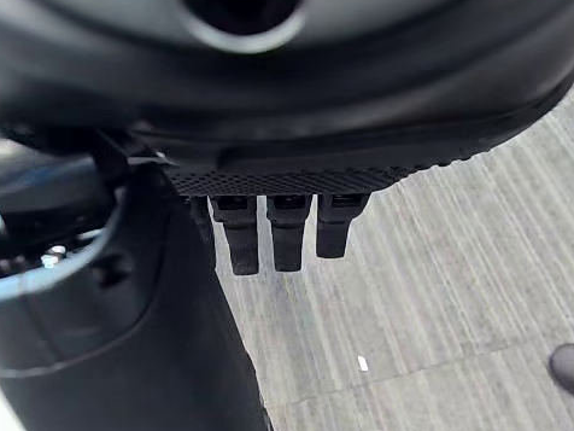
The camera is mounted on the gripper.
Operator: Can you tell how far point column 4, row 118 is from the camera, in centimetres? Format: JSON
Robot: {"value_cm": 5.0}
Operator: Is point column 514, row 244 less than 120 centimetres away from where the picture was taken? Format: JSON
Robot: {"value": true}
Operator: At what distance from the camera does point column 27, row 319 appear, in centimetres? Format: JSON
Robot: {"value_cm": 4.7}
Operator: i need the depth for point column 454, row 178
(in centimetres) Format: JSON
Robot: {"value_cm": 64.2}
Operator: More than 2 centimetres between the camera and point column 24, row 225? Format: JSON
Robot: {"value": true}
